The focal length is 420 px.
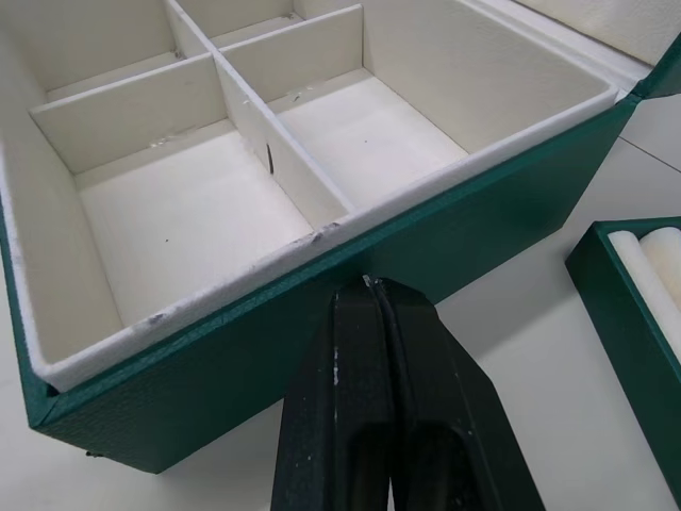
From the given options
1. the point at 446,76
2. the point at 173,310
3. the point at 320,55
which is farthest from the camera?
the point at 320,55

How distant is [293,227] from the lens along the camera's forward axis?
0.16 metres

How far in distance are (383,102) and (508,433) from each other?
0.18 metres

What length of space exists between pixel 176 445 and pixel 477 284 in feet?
0.36

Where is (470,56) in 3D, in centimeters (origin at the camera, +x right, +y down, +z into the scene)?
(5.1, -7.7, 16.1)

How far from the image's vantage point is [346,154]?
18.6 centimetres

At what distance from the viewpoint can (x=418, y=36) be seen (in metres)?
0.18

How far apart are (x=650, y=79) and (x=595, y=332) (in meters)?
0.08

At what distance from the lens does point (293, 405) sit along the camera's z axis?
0.226 feet

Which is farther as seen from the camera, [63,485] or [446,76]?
[446,76]

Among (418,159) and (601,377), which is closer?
(601,377)

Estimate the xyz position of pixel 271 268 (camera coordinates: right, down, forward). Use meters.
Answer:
(-0.014, 0.003, 0.085)

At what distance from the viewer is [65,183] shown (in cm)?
16.0

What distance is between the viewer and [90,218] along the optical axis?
0.17 meters

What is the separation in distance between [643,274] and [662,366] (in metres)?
0.03

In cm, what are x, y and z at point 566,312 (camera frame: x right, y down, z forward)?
(8.1, 2.1, 14.8)

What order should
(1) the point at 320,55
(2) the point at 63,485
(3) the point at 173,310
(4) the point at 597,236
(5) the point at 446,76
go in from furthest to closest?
(1) the point at 320,55, (5) the point at 446,76, (4) the point at 597,236, (2) the point at 63,485, (3) the point at 173,310

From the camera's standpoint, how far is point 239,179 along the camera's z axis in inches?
7.11

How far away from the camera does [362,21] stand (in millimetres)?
205

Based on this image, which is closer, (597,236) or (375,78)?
(597,236)

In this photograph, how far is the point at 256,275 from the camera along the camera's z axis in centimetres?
8.4

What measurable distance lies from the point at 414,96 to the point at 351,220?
0.442 feet

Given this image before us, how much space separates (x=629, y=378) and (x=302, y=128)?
0.16m
